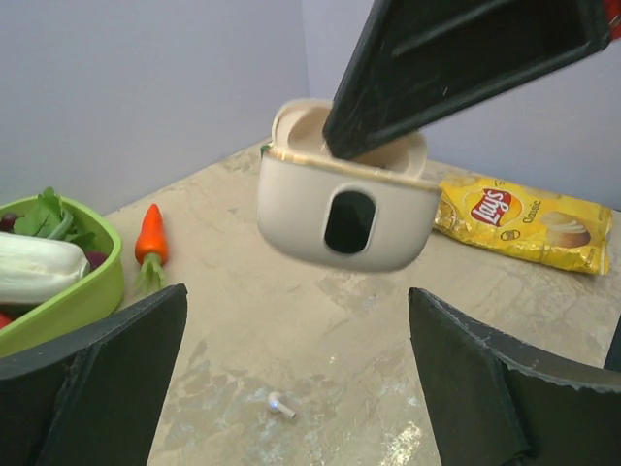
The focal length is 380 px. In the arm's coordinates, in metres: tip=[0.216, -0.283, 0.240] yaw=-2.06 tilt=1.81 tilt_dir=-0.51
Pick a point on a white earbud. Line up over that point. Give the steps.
White earbud: at (277, 407)
Spot straight below the gripper: (295, 298)
Gap right in the image: about -0.046 m
Gap up in the image: about 0.083 m, ignoring height (the point only appears below the landing spot because of the viewpoint)
Image right, in the arm's axes = (cos(yaw), sin(yaw)) = (cos(-2.06), sin(-2.06)) = (-0.470, -0.883)
Image up, in the arm's axes = (-sin(yaw), cos(yaw)) = (0.883, -0.470)
Move = gap right * image right + gap up * image up = -0.046 * (-0.470, -0.883) + 0.083 * (0.883, -0.470) = (0.095, 0.002) m
Goal = tip + move = (0.216, -0.283) + (0.095, 0.002) = (0.311, -0.281) m
Distance to move = sqrt(0.095^2 + 0.002^2) = 0.095 m
Lined up before the move (within 0.02 m)? 0.095 >= 0.02, so no
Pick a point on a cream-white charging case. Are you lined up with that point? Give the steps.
Cream-white charging case: at (359, 214)
Spot straight below the gripper: (295, 298)
Gap right in the image: about 0.024 m
Gap up in the image: about -0.020 m, ignoring height (the point only appears above the landing spot because of the viewpoint)
Image right, in the arm's axes = (cos(yaw), sin(yaw)) = (cos(-2.06), sin(-2.06)) = (-0.470, -0.883)
Image up, in the arm's axes = (-sin(yaw), cos(yaw)) = (0.883, -0.470)
Move = gap right * image right + gap up * image up = 0.024 * (-0.470, -0.883) + (-0.020) * (0.883, -0.470) = (-0.029, -0.012) m
Goal = tip + move = (0.216, -0.283) + (-0.029, -0.012) = (0.187, -0.295) m
Distance to move = sqrt((-0.029)^2 + (-0.012)^2) = 0.031 m
Lined up (within 0.02 m)? 0.031 >= 0.02, so no
